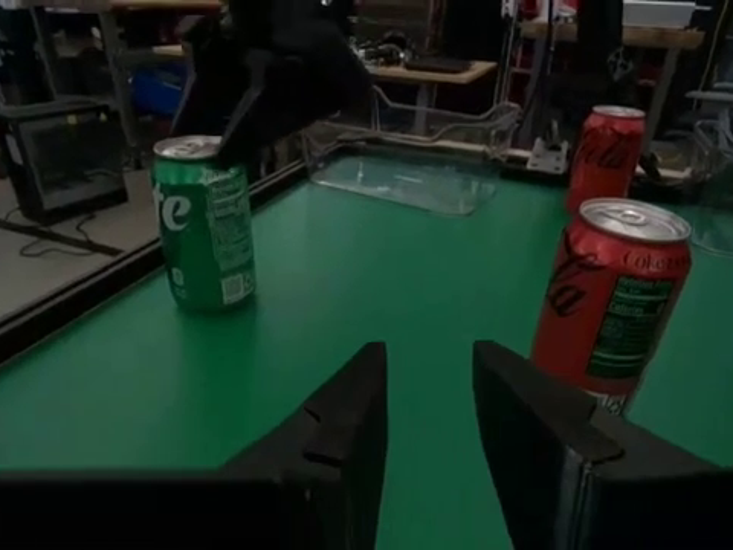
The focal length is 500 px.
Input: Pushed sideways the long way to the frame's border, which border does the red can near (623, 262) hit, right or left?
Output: Left.
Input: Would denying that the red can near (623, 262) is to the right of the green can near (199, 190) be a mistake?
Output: Yes.
